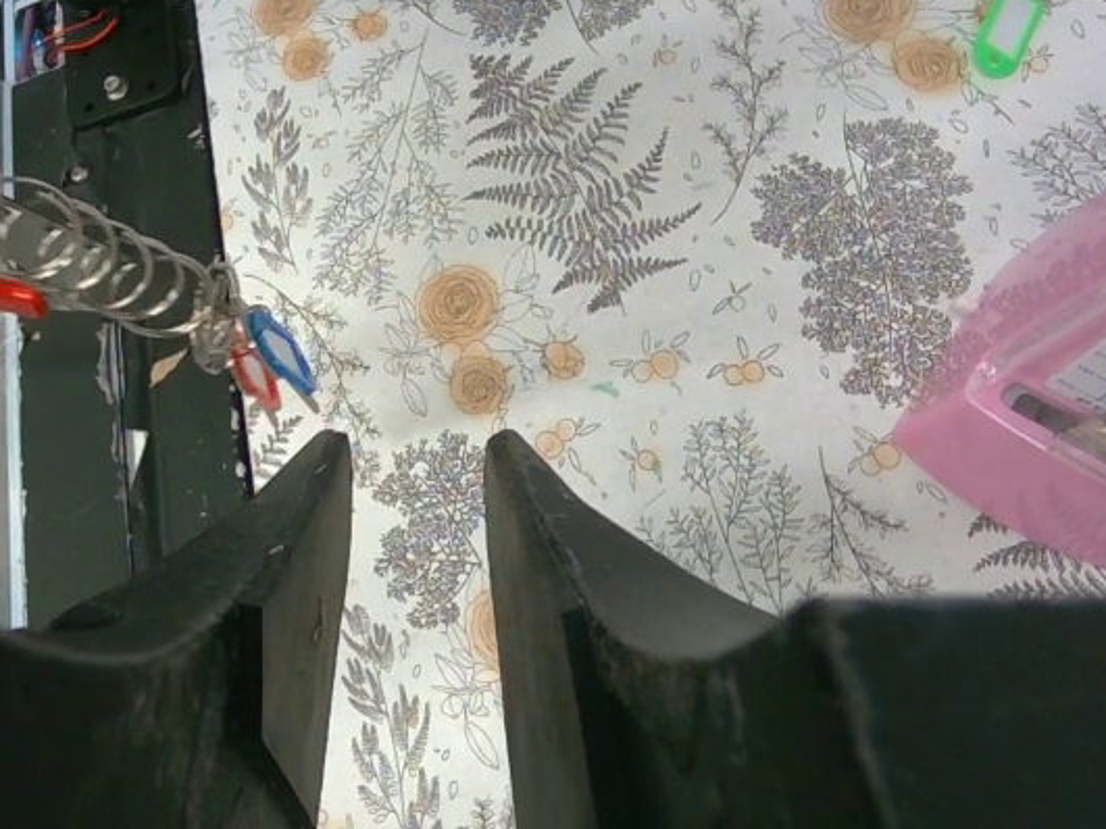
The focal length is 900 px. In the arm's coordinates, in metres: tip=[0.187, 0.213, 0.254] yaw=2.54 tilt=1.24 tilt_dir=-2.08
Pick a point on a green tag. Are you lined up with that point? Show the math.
Green tag: at (1017, 7)
Where the gripper would land if it went straight down: (576, 581)
Error right in the image ≈ 0.213 m
Error up in the image ≈ 0.243 m
Image right, in the arm's axes = (cos(yaw), sin(yaw)) = (cos(2.54), sin(2.54)) = (-0.824, 0.566)
Image up, in the arm's axes = (-sin(yaw), cos(yaw)) = (-0.566, -0.824)
Move = error right × image right + error up × image up = 0.213 × (-0.824, 0.566) + 0.243 × (-0.566, -0.824) = (-0.313, -0.080) m
New position = tip + move = (0.187, 0.213) + (-0.313, -0.080) = (-0.126, 0.133) m
Length of the move = √((-0.313)² + (-0.080)²) = 0.323 m
Lined up (within 0.02 m)? 0.323 ≥ 0.02, so no
